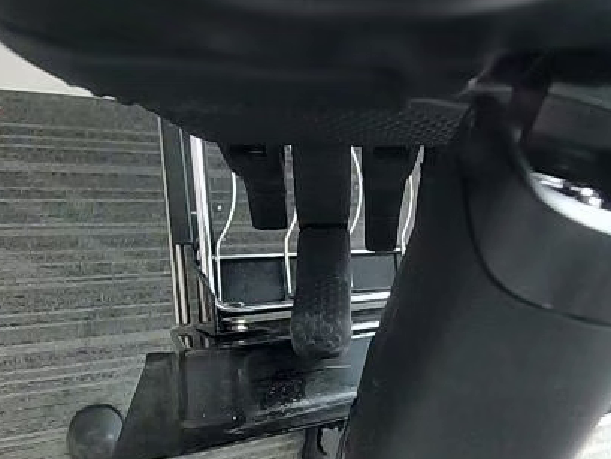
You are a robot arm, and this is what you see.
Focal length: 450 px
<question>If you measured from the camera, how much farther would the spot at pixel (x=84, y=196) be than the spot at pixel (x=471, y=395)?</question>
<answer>Around 58.8 cm.</answer>
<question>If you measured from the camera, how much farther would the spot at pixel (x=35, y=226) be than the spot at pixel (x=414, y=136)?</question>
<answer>Around 55.5 cm.</answer>
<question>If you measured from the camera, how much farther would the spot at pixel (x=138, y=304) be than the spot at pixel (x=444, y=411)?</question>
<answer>Around 58.1 cm.</answer>
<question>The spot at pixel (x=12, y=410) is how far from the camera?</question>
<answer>Around 60.0 cm.</answer>
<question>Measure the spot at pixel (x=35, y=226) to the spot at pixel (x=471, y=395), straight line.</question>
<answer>Around 67.6 cm.</answer>
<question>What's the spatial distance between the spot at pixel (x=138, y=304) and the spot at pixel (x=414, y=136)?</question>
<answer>Around 62.9 cm.</answer>
